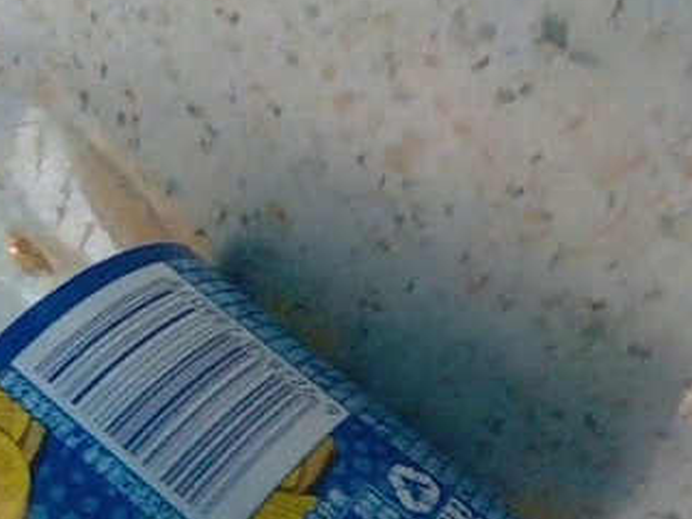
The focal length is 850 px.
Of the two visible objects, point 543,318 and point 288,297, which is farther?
point 288,297

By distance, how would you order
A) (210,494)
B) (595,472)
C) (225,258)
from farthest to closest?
(225,258), (595,472), (210,494)

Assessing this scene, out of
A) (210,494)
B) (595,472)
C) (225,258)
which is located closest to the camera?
(210,494)

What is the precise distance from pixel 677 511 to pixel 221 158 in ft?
0.28

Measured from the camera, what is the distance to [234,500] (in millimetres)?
94

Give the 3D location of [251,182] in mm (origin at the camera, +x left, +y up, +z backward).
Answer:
(14, 11, -129)

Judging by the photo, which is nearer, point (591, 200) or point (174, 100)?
point (591, 200)

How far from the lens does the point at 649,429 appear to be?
0.364 feet

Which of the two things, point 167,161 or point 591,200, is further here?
point 167,161

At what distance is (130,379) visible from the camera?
10.1 cm

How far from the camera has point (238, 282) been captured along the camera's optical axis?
14.0 centimetres

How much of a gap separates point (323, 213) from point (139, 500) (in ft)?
0.16

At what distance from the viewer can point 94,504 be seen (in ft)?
0.31

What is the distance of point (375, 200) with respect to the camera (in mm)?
119

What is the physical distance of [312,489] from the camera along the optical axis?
9.6cm

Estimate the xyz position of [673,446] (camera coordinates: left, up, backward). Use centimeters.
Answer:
(-4.4, -2.5, -11.0)

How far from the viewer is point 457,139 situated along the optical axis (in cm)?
10.9

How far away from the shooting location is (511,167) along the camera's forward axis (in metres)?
0.11

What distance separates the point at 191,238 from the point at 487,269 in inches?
2.05

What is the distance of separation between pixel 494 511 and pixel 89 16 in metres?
0.09

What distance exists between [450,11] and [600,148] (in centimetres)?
2.4

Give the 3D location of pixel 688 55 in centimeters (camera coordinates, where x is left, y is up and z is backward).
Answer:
(-3.7, 2.2, -9.0)
